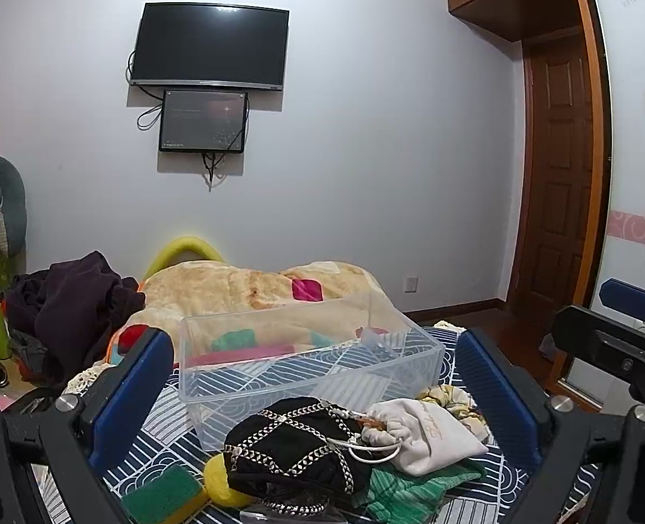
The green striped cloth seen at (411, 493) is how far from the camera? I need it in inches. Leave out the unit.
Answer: 8.1
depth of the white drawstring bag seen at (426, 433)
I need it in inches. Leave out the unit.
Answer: 9.6
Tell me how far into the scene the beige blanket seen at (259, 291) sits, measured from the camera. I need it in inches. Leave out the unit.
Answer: 34.0
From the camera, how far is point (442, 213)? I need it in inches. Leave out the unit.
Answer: 79.3
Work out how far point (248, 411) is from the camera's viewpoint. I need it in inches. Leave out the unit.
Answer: 10.6
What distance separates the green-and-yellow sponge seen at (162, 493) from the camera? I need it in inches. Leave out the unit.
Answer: 7.3
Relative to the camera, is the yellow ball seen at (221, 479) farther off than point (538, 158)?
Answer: No
